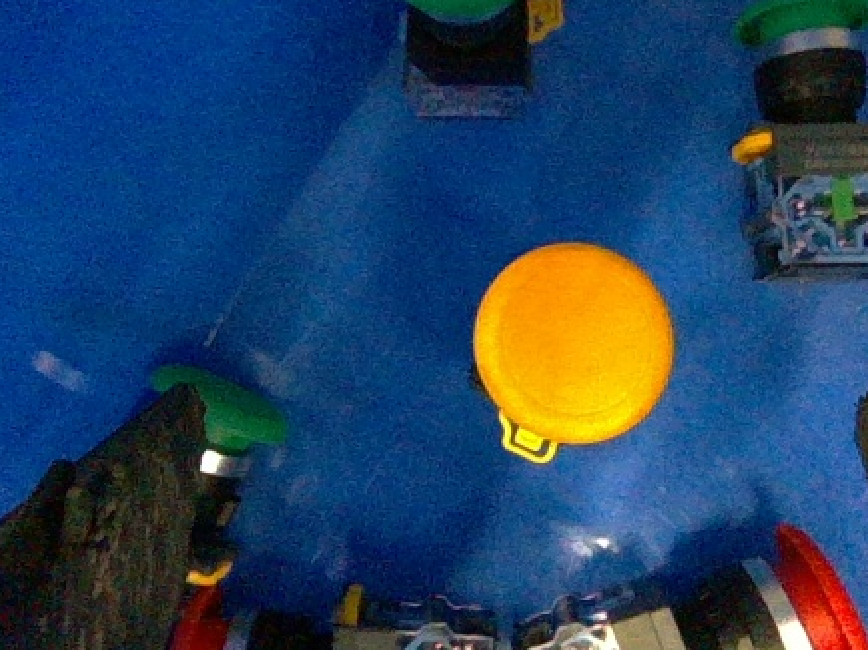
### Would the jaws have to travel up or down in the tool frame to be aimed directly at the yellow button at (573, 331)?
down

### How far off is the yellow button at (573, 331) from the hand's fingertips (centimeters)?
5.5

